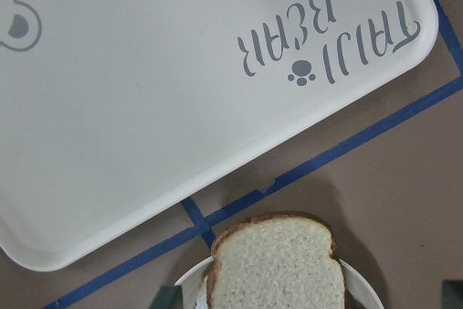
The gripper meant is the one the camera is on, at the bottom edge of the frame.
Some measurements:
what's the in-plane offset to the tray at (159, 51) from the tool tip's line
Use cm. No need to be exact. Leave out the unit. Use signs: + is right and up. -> [-10, 11]
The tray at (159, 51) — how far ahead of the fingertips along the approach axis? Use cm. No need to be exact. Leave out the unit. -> 17
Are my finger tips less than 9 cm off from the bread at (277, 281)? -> no
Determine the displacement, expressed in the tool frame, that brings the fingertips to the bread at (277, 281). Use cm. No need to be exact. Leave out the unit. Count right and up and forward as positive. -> [-1, -6, 15]
